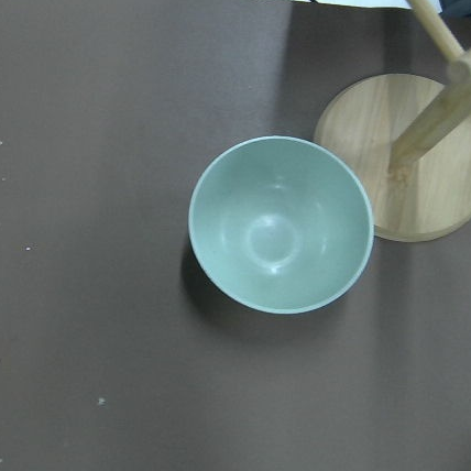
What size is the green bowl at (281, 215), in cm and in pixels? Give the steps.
True size ≈ 13.5 cm
Edges: (189, 225), (373, 225)
Size in pixels = 373 − 189 = 184 px
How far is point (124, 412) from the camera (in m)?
0.396
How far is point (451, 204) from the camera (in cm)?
42.2
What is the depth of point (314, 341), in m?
0.406
